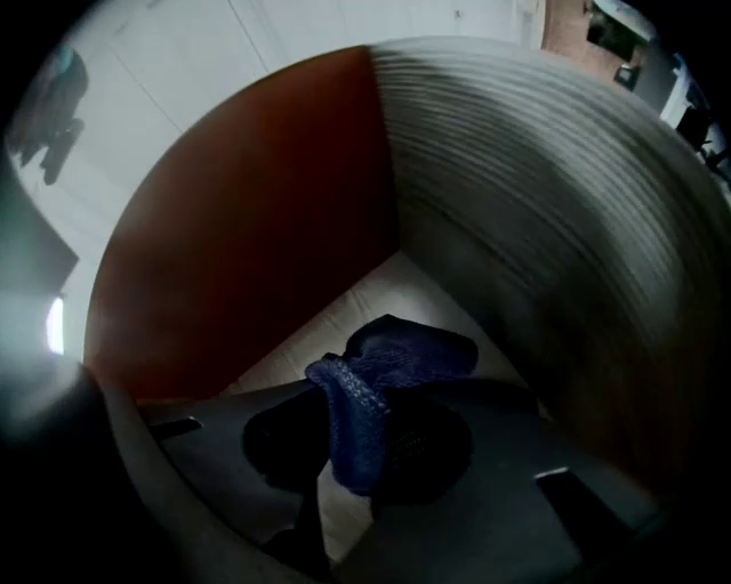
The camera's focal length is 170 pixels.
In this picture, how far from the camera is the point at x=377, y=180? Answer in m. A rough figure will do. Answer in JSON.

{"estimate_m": 0.08}

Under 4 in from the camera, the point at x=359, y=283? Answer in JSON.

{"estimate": false}

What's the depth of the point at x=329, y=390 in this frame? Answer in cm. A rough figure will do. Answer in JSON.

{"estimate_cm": 8}

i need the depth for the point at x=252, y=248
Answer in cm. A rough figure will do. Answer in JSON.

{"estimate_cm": 6}

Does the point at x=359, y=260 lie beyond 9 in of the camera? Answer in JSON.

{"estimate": false}

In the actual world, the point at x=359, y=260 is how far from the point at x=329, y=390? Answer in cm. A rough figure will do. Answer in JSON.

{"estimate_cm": 9}

